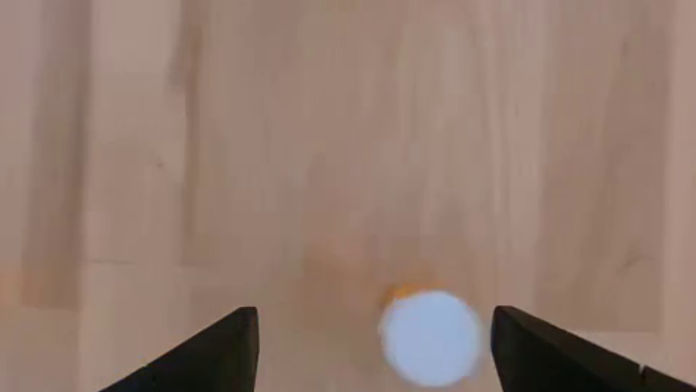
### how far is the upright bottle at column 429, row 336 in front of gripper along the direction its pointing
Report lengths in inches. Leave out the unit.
0.6

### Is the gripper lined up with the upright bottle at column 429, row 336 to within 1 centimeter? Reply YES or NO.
NO

